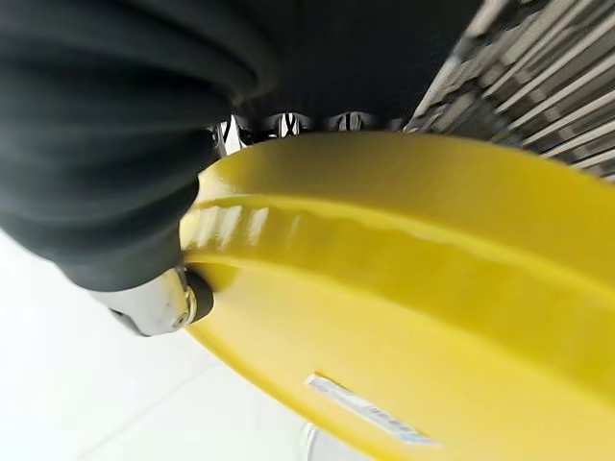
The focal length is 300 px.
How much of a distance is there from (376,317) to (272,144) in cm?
6.1

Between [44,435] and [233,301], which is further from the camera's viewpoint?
[44,435]

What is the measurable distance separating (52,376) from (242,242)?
60.9 cm

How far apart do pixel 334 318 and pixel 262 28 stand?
85 mm

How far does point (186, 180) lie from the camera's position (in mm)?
61

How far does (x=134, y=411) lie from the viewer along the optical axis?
50.1cm

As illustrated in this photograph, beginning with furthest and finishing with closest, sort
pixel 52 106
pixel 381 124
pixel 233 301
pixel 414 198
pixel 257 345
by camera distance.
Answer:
pixel 257 345
pixel 233 301
pixel 381 124
pixel 414 198
pixel 52 106

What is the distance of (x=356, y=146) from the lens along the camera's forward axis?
0.07 metres

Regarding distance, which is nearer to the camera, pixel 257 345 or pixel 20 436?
pixel 257 345

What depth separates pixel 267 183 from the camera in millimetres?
82

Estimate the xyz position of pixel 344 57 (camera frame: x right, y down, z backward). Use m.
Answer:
(0.011, -0.041, -0.065)

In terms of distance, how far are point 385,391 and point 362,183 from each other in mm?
110

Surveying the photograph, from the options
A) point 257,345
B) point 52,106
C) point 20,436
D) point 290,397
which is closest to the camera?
point 52,106

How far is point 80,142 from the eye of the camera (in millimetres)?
44

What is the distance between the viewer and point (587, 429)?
104mm

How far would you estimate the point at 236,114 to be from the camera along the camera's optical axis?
8.8cm

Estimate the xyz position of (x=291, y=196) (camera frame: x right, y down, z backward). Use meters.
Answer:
(0.000, -0.013, -0.075)

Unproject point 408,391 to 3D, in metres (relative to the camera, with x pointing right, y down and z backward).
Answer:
(0.050, 0.062, -0.130)

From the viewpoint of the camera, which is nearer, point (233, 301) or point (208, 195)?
point (208, 195)

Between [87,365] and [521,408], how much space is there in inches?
23.63

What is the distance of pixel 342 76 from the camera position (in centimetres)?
7.1

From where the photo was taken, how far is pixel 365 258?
0.06m

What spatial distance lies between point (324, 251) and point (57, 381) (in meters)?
0.63
